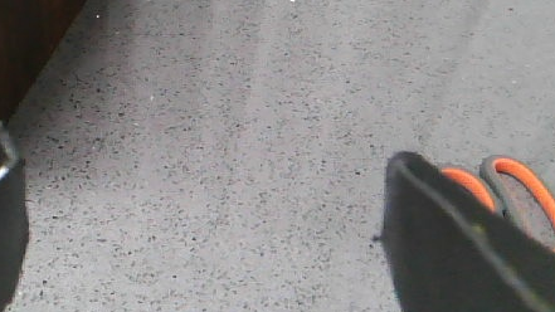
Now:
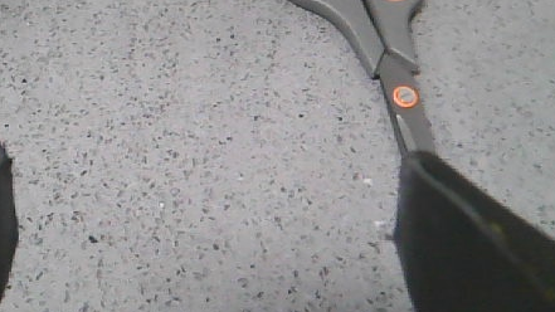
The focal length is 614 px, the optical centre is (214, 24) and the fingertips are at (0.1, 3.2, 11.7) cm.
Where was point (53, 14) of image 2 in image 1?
[225, 184]
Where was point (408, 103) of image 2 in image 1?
out of view
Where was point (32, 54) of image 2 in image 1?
[203, 216]
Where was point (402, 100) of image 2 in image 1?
out of view
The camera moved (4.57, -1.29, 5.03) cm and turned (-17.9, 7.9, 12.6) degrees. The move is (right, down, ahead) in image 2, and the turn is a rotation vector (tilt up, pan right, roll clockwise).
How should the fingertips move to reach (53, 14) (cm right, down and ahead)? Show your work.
Same point in image 1: (225, 184)
Lens distortion: small
Corrected for the turn = (225, 184) rotated by (17.9, -7.9, -12.6) degrees = (154, -7)
Parallax in x = 154 − 53 = 101 px
Pixels from centre = 154 − 214 = -60 px
Depth = (focal length × move right − pixels from centre × move ahead) / parallax = (614 × 4.57 − (-60) × 5.03) / 101 = (2805.98 − (-301.8)) / 101 = 3107.78 / 101 = 30.8 cm
Right of the camera = (x − centre x) × depth / focal length = (53 − 214) × 30.8 / 614 = -8.1 cm
Down from the camera = (y − centre y) × depth / focal length = (14 − 24) × 30.8 / 614 = -0.5 cm
From the fingertips = (right, down, depth) − fingertips = (-8.1, -0.5, 30.8) − (0.1, 3.2, 11.7) = (-8.2, -3.7, 19.1) cm
Would closing now pinch that exact spot? no
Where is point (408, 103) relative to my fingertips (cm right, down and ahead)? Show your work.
Same point in image 1: out of view, so can't triangulate
Estimated depth ≈ 27.9 cm
Right of the camera = (x − centre x) × depth / focal length = (408 − 214) × 27.9 / 614 = 8.8 cm
Down from the camera = (y − centre y) × depth / focal length = (103 − 24) × 27.9 / 614 = 3.6 cm
From the fingertips = (right, down, depth) − fingertips = (8.8, 3.6, 27.9) − (0.1, 3.2, 11.7) = (8.7, 0.4, 16.2) cm
Would closing now pinch that exact spot? no
